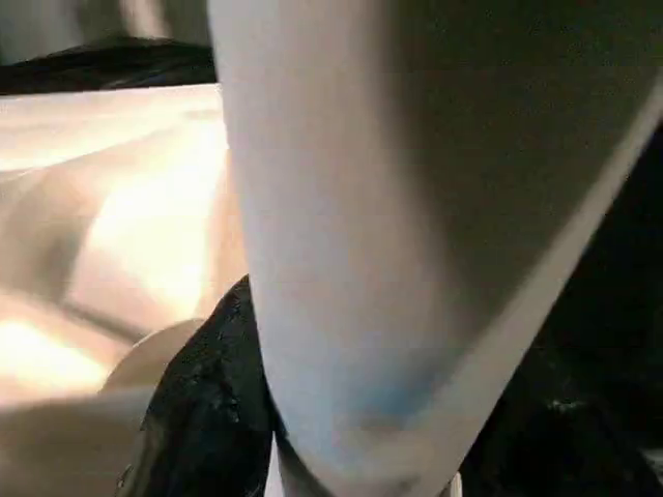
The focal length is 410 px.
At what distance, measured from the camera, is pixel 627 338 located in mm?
229

